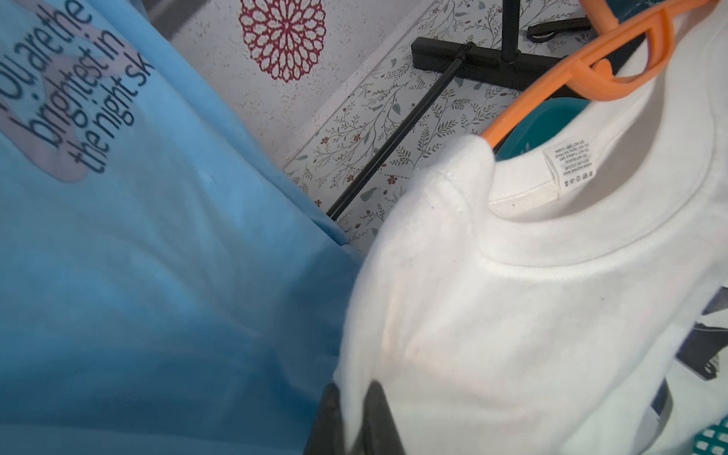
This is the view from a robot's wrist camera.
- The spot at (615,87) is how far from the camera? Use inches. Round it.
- Approximately 5 in.
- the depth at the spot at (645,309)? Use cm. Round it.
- Approximately 13 cm.
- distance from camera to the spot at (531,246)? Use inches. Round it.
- Approximately 5 in.
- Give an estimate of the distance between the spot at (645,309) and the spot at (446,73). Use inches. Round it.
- Approximately 18 in.
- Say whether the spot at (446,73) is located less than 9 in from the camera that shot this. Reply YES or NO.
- NO.
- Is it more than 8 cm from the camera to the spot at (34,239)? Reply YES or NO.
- YES.
